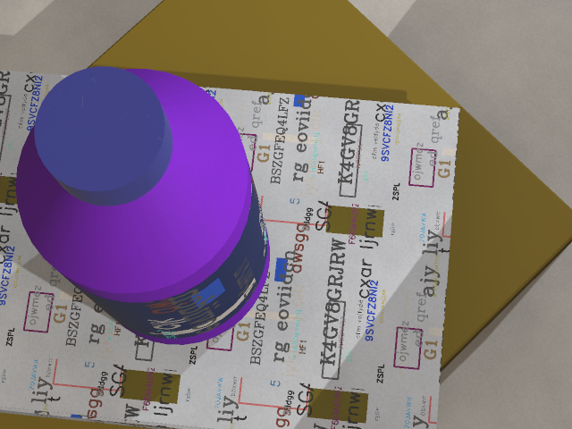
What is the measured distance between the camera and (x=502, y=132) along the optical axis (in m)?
0.462

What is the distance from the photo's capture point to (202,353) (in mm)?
394

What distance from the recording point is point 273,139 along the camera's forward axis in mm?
411

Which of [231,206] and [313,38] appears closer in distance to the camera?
[231,206]

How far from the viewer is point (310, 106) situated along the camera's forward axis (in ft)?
1.356

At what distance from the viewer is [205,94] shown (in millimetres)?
314

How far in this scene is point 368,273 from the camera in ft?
1.305

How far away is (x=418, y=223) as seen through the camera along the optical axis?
40.1 cm

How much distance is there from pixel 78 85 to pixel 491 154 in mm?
194

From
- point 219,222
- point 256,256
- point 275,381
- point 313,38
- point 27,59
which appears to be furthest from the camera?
point 27,59

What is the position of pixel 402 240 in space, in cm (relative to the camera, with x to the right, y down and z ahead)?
(3.9, 0.9, 40.0)

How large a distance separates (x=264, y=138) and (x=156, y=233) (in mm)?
127

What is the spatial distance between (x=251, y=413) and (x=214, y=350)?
0.079 ft

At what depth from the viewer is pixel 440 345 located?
39.1 centimetres

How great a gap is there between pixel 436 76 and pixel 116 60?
0.413ft

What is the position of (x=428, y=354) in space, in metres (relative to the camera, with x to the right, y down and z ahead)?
(0.047, 0.046, 0.390)

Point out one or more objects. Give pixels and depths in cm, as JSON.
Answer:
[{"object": "bottle", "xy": [145, 202], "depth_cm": 28.4}]

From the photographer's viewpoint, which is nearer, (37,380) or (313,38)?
(37,380)
